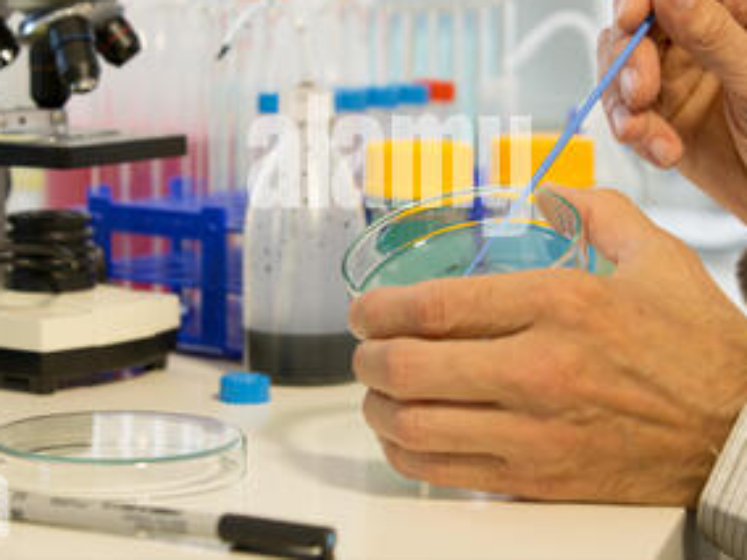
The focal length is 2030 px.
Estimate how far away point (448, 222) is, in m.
0.798
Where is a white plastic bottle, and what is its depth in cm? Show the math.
Location: (298, 253)
Opposite edges: (295, 382), (301, 85)
Size in pixels = sqrt((301 - 295)^2 + (382 - 85)^2) = 297 px
Physical size: about 13.6 cm
Depth = focal length * physical size / size in pixels = 2030 * 13.6 / 297 = 93.0 cm
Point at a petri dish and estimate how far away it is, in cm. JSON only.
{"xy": [117, 453], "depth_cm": 78.4}
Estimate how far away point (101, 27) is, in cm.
97.7
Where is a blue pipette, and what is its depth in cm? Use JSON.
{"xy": [590, 101], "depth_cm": 88.7}
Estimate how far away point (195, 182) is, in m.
1.085
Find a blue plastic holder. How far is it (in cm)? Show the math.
Location: (182, 258)
Opposite edges: (106, 187), (243, 350)
Size in pixels = sqrt((243 - 106)^2 + (350 - 187)^2) = 213 px
Physical size: about 10.5 cm
Depth = focal length * physical size / size in pixels = 2030 * 10.5 / 213 = 100.1 cm
